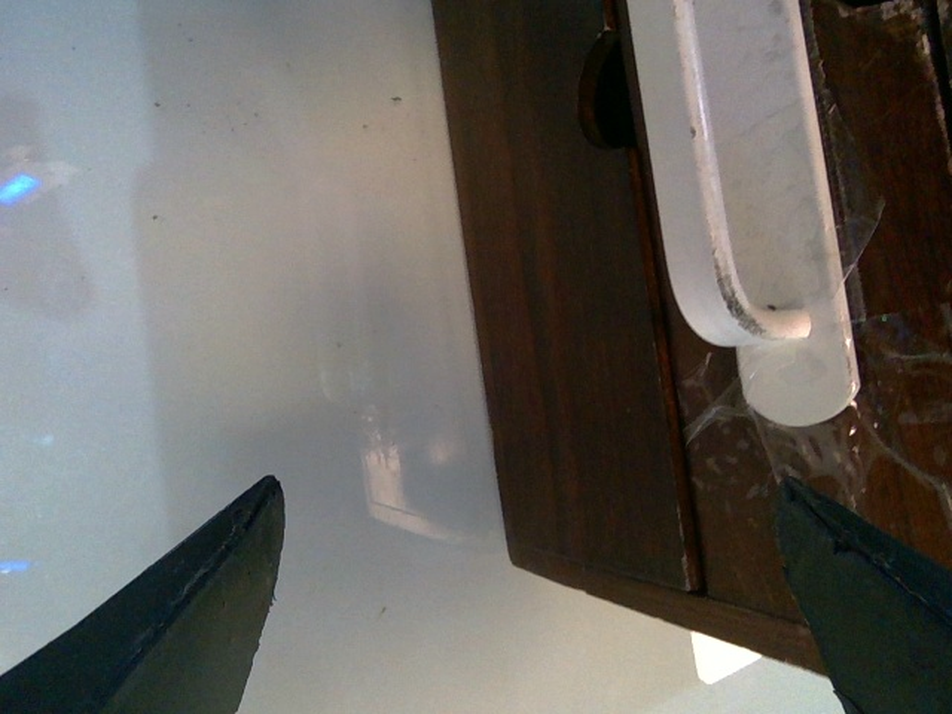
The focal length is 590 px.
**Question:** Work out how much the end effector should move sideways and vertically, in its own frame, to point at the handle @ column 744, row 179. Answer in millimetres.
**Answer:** 57 millimetres to the right, 37 millimetres up

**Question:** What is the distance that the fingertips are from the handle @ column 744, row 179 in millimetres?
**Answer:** 97 millimetres

